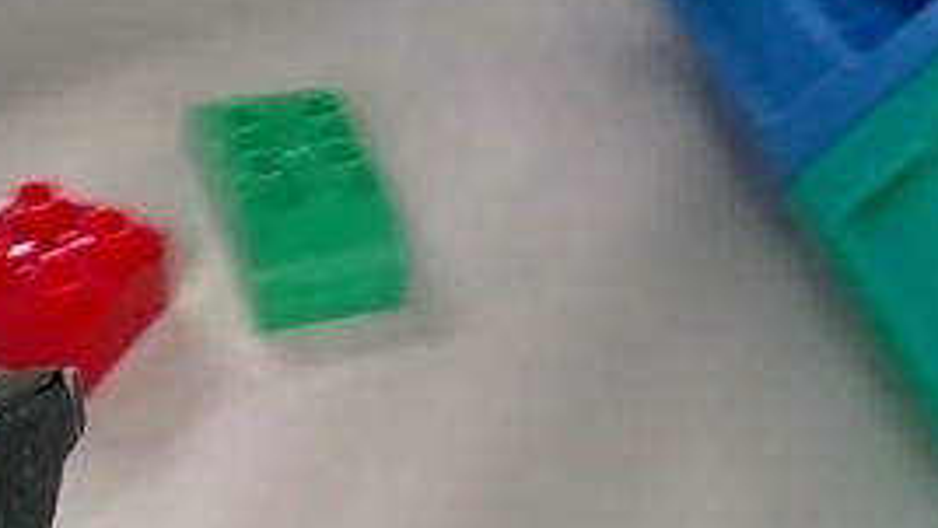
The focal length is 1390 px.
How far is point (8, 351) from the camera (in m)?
0.24
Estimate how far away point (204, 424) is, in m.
0.25
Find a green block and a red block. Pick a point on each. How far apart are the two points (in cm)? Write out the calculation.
Green block: at (288, 173), depth: about 27.9 cm
Red block: at (57, 281), depth: about 24.5 cm
Difference in the image plane: about 4.2 cm
Depth difference = 27.9 - 24.5 = 3.4 cm
Total distance = sqrt(difference in the image plane^2 + depth difference^2) = sqrt(4.2^2 + 3.4^2) = 5.4 cm
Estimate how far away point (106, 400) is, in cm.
25.1
